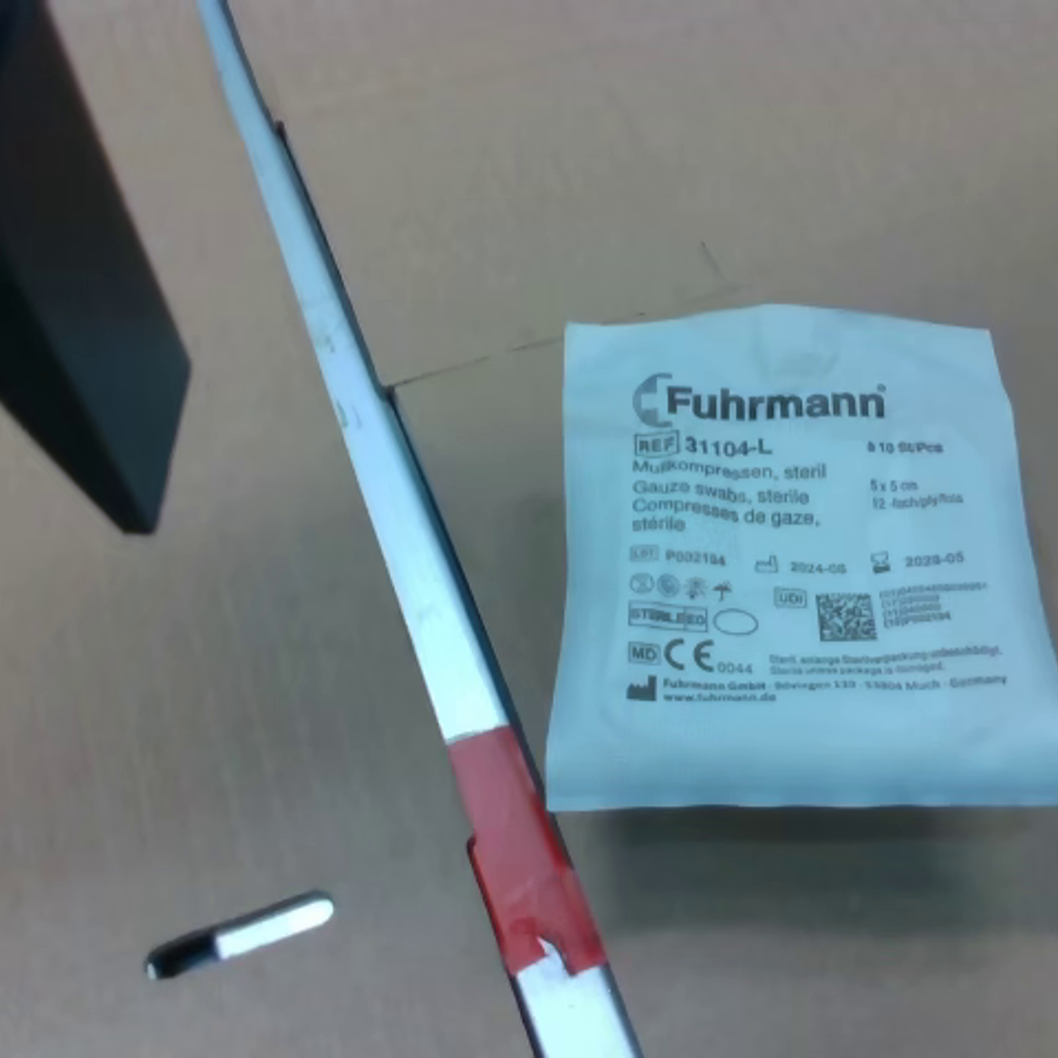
To help a person at the camera spot the white strip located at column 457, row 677, should I tell them it's right or left of the small square white cotton packet located at column 805, row 622? left
To lose sight of the small square white cotton packet located at column 805, row 622 as quickly as possible by panning, which way should the camera go, right or left? left
